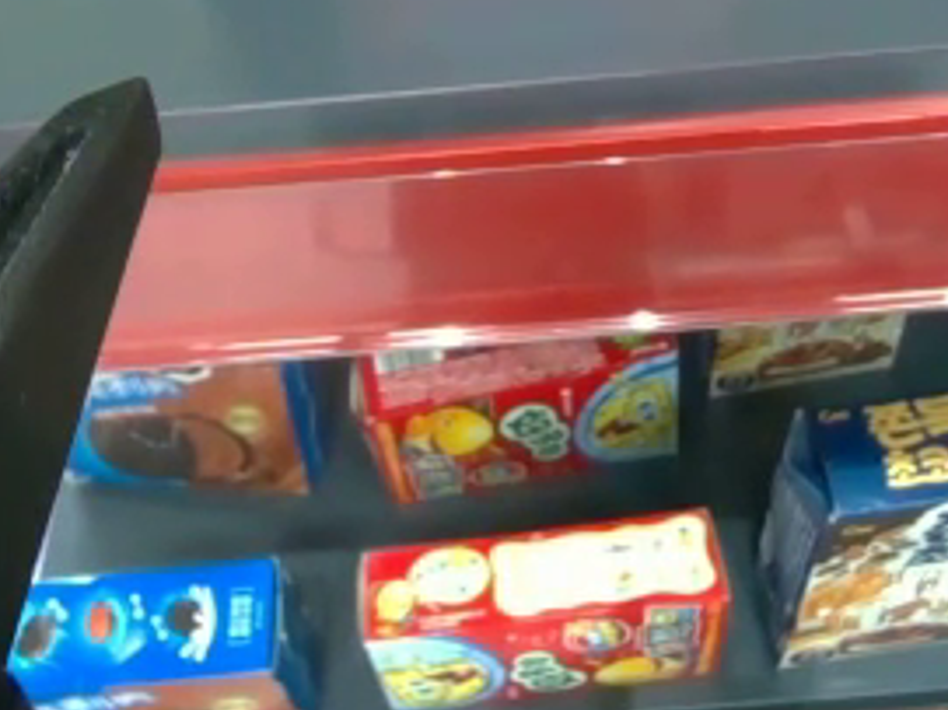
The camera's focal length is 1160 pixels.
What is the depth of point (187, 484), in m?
0.54
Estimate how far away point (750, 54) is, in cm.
20.2
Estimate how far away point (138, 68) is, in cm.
20.6
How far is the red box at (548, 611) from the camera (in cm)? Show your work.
Actual size ≈ 13.9 cm
Opposite edges: (366, 634), (727, 589)
Apparent size = √((727 - 366)² + (634 - 589)²) = 364 px
Distance = focal length × actual size / apparent size = 1160 × 13.9 / 364 = 44.3 cm
